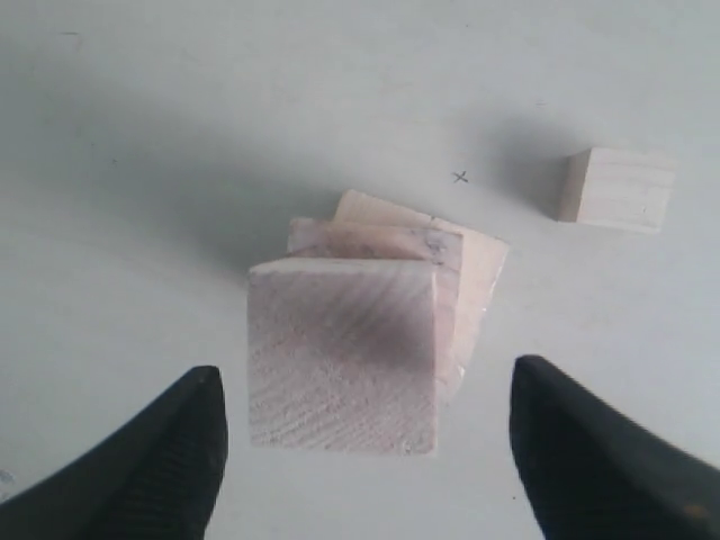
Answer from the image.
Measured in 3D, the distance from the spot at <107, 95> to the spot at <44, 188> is seven centimetres.
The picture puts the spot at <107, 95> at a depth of thirty-four centimetres.
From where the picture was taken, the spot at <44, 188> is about thirty-five centimetres away.
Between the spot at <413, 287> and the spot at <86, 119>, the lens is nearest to the spot at <413, 287>.
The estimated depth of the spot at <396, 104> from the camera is thirty-three centimetres.
